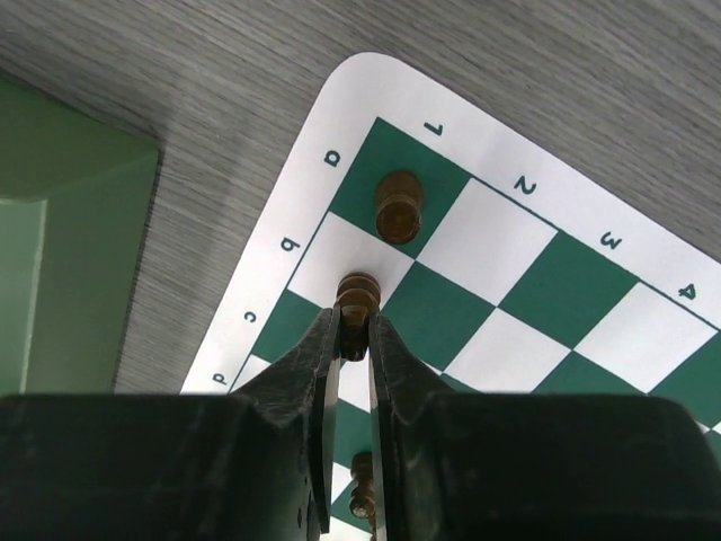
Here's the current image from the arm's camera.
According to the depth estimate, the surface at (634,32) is 12.7 cm from the camera.
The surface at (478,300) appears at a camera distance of 16.8 cm.
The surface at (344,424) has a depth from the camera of 20.2 cm.
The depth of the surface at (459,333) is 17.5 cm.
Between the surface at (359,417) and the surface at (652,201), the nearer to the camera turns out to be the surface at (652,201).
